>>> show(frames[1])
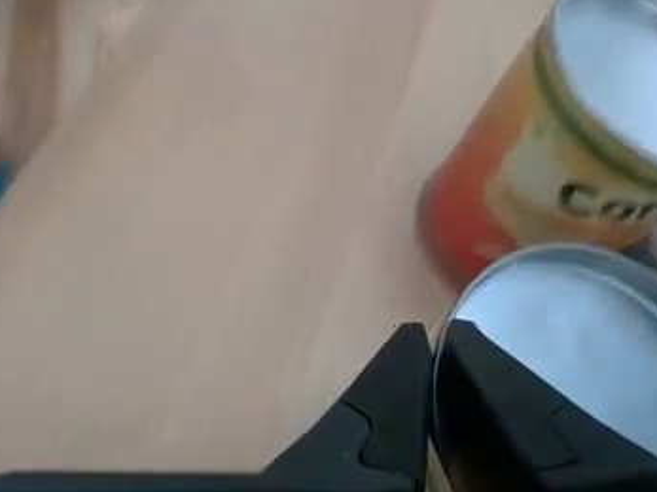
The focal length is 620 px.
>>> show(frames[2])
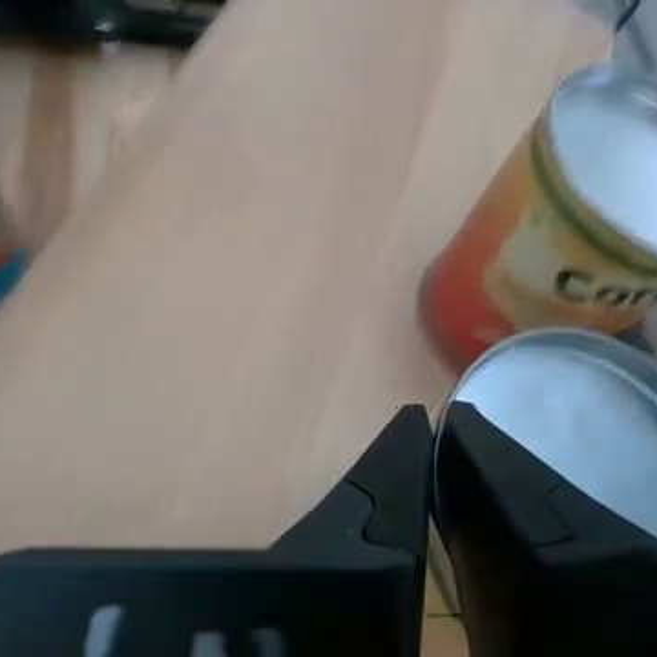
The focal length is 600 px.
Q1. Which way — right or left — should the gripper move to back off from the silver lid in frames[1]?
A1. left

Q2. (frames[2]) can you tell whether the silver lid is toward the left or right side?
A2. right

